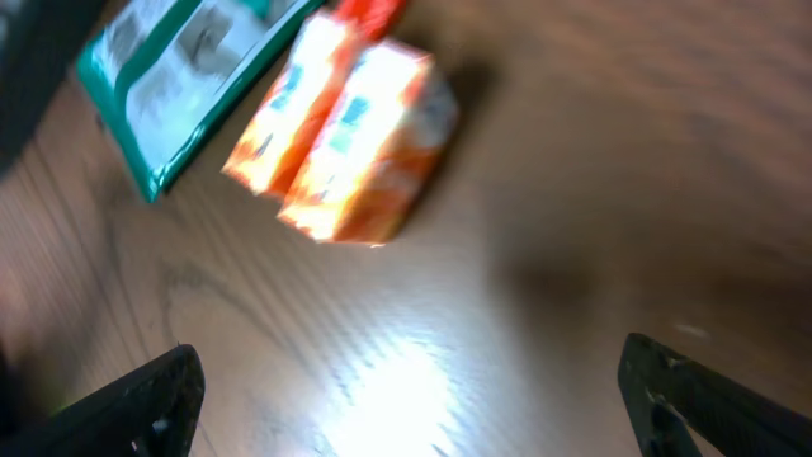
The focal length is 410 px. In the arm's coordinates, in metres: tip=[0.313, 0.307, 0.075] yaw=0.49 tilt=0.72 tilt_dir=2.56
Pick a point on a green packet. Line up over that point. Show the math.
Green packet: at (173, 62)
Spot straight below the gripper: (480, 345)
Gap right in the picture: about -0.177 m
Gap up in the picture: about 0.160 m
Picture right, in the arm's axes = (cos(yaw), sin(yaw)) = (cos(0.49), sin(0.49)) = (0.882, 0.471)
Picture up, in the arm's axes = (-sin(yaw), cos(yaw)) = (-0.471, 0.882)
Move = gap right * picture right + gap up * picture up = -0.177 * (0.882, 0.471) + 0.160 * (-0.471, 0.882) = (-0.231, 0.058) m
Goal = tip + move = (0.313, 0.307) + (-0.231, 0.058) = (0.082, 0.365) m
Length of the move = sqrt((-0.231)^2 + 0.058^2) = 0.238 m
Already lined up (within 0.02 m)? 0.238 >= 0.02, so no
